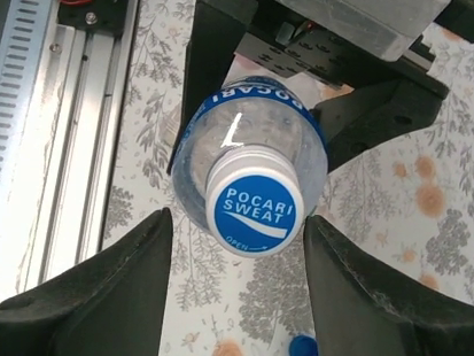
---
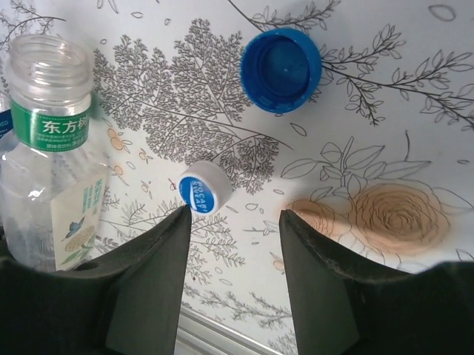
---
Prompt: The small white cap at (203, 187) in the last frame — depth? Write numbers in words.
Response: one hundred sixty millimetres

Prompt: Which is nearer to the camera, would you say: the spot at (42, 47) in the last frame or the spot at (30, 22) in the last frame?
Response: the spot at (42, 47) in the last frame

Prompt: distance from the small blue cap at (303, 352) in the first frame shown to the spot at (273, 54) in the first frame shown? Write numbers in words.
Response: three hundred fifty-five millimetres

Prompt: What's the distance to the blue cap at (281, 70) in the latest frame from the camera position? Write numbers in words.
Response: one hundred twenty-one millimetres

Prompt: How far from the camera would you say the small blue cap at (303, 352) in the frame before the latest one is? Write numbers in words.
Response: four hundred seventy-two millimetres

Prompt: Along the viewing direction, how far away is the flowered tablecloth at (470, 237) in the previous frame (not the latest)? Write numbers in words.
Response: five hundred sixty millimetres

